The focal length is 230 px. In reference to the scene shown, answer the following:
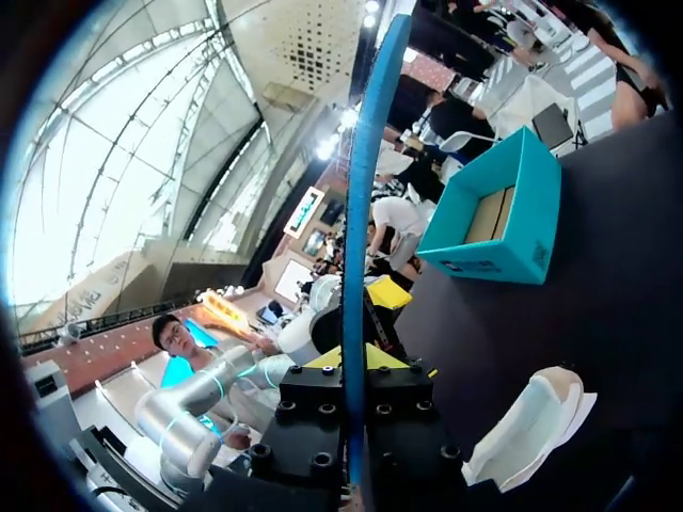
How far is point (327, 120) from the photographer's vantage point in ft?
18.500

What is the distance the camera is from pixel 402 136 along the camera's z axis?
462.4 centimetres

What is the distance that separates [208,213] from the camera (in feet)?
15.771

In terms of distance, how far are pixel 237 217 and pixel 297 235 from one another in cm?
209.1

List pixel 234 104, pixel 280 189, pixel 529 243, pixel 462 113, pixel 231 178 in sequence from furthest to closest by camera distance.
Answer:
pixel 280 189 → pixel 231 178 → pixel 234 104 → pixel 462 113 → pixel 529 243

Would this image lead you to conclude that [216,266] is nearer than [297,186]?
Yes

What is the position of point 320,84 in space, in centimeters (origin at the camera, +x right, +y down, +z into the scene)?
(-96.9, -472.2, 454.0)

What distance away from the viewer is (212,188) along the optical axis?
14.989ft

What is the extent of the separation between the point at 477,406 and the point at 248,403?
91.3cm

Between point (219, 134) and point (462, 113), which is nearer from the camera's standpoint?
point (462, 113)

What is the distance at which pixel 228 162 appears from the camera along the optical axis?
182.69 inches

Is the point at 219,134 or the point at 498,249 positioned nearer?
the point at 498,249

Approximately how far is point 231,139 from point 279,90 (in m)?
1.836

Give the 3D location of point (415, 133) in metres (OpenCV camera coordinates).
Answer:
(1.457, -3.209, 4.817)

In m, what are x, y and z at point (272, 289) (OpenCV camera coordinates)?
(-2.813, 0.903, 7.086)

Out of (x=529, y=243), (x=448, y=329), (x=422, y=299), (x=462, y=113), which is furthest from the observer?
(x=462, y=113)

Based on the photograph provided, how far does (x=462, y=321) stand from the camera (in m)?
0.493

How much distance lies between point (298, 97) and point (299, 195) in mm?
3174

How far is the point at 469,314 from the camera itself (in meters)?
0.484

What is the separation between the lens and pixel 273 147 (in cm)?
544.4

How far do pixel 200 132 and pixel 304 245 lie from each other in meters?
4.770

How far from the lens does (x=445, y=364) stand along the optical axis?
1.516ft

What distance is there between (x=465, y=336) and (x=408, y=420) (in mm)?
467
